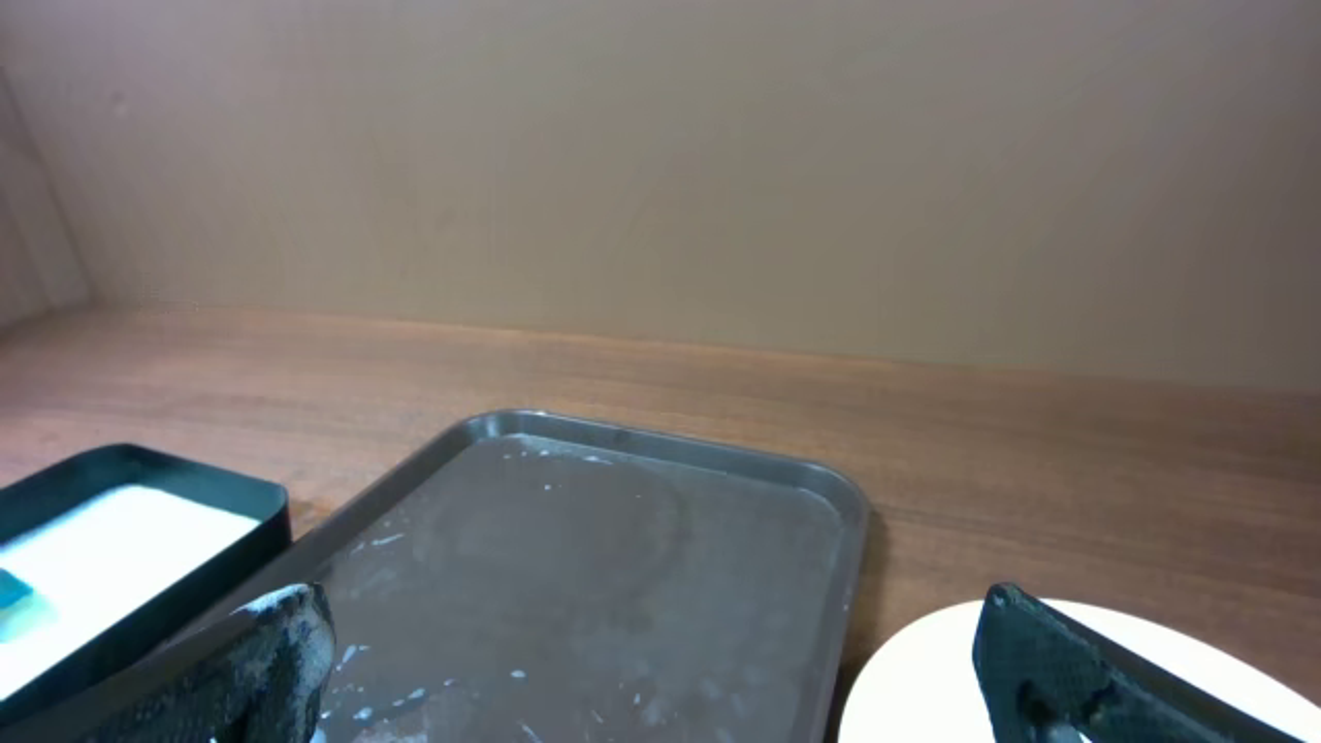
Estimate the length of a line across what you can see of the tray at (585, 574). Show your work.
True size ≈ 31.5 cm
Edges: (256, 576), (855, 576)
Size in the image = 855 − 256 = 599 px
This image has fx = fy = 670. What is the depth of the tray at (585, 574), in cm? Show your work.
Distance from the camera = focal length × true size ÷ size in the image = 670 × 31.5 ÷ 599 = 35.2 cm
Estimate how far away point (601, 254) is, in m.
0.648
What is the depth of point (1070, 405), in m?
0.499
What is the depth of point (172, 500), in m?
0.432
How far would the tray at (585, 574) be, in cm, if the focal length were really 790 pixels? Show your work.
Distance from the camera = focal length × true size ÷ size in the image = 790 × 31.5 ÷ 599 = 41.5 cm
